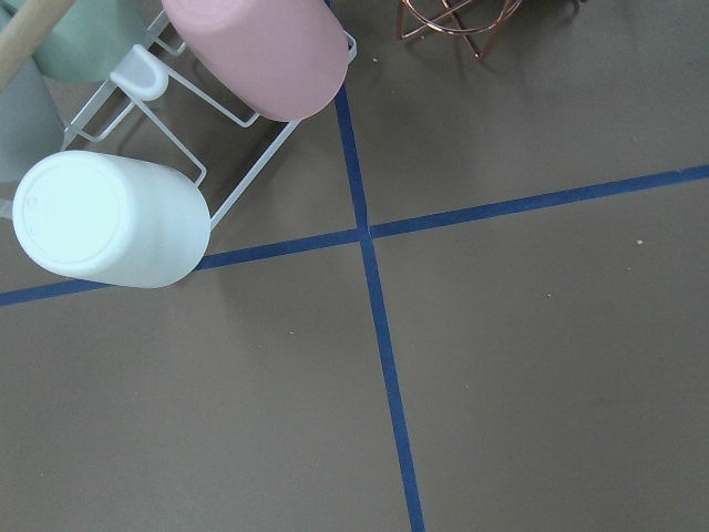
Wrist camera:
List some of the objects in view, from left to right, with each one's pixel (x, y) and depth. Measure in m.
1. gray cup: [31, 129]; 0.293 m
2. green cup: [94, 36]; 0.287 m
3. white cup: [115, 220]; 0.231 m
4. white wire rack: [142, 77]; 0.234 m
5. pink cup: [287, 60]; 0.269 m

